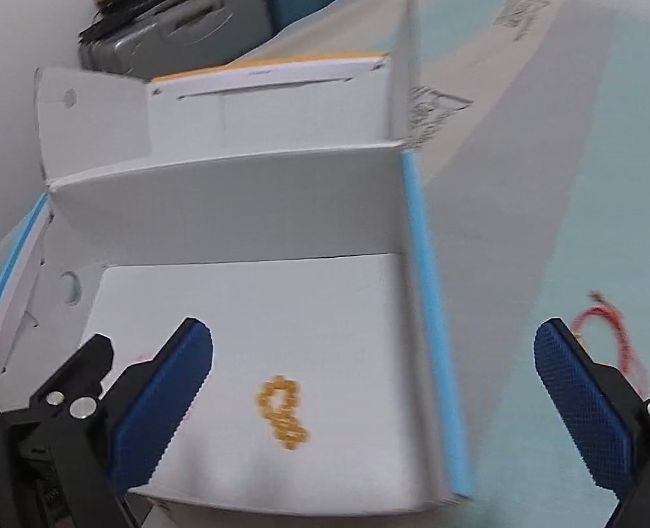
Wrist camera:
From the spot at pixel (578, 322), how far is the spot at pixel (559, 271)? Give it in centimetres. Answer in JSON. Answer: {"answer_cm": 5.4}
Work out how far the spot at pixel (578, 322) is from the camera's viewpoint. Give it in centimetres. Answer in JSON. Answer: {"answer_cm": 27.3}
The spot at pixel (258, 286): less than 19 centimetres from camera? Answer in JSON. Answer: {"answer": false}
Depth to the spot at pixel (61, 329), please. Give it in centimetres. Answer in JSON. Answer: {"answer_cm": 31.2}
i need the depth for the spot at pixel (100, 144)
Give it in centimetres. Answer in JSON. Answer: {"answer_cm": 39.8}
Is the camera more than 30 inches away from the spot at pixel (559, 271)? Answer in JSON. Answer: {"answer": false}
